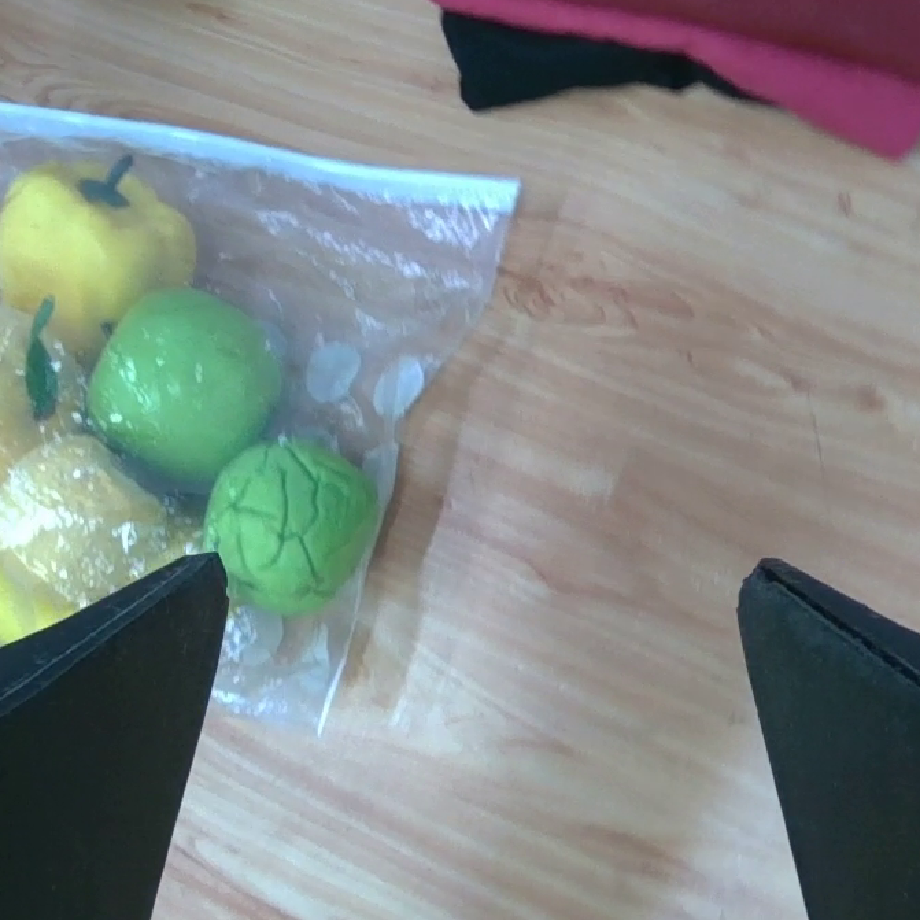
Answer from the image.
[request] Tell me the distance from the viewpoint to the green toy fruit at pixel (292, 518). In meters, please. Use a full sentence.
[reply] The green toy fruit at pixel (292, 518) appears at a camera distance of 0.338m.
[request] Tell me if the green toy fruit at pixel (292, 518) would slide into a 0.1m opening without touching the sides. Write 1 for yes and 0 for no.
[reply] 1
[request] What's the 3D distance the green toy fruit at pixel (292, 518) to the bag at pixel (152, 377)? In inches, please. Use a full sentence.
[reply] The 3D distance between the green toy fruit at pixel (292, 518) and the bag at pixel (152, 377) comes to 3.3in.
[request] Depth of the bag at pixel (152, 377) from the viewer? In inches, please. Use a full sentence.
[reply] The z-distance from the camera to the bag at pixel (152, 377) is 13.9in.
